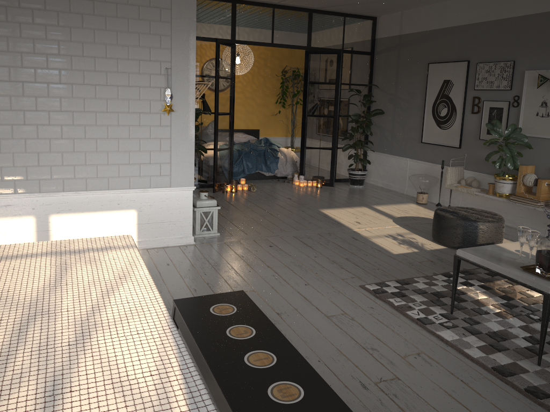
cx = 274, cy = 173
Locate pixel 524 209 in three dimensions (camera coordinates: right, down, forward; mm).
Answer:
(3102, 447, 5908)

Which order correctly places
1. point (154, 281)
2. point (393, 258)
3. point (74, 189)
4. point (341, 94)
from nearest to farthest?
point (154, 281) → point (74, 189) → point (393, 258) → point (341, 94)

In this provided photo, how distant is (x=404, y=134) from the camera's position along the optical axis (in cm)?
793

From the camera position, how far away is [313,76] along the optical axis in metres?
8.10

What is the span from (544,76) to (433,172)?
86.6 inches

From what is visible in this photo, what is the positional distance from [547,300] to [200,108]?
578 centimetres

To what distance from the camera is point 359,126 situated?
8.06 metres

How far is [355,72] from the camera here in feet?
28.0

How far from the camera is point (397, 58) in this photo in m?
8.05

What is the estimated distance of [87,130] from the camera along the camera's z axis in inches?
167

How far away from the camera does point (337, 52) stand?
7.88 m

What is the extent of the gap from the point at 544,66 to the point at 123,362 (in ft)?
19.3

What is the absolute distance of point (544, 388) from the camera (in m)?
2.57

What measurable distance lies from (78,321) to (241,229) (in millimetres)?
3911

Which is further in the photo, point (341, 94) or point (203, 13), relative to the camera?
point (341, 94)

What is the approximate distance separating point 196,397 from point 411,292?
2933mm

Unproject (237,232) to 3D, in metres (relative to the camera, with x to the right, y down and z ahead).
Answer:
(-0.43, 0.66, 5.33)

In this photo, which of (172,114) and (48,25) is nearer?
(48,25)

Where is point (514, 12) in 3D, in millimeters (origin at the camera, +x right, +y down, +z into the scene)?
(3000, -2020, 5957)

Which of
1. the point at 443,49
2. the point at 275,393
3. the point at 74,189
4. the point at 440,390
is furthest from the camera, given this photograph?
the point at 443,49

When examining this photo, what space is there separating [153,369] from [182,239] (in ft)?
11.8

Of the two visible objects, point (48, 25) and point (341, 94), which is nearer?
point (48, 25)

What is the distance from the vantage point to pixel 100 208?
4.44 meters
